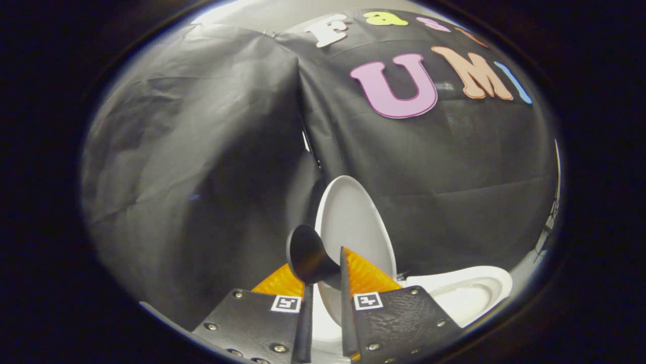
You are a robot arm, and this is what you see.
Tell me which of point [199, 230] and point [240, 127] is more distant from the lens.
Point [240, 127]
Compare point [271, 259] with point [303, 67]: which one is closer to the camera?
Point [271, 259]
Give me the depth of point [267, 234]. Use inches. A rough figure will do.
16 inches
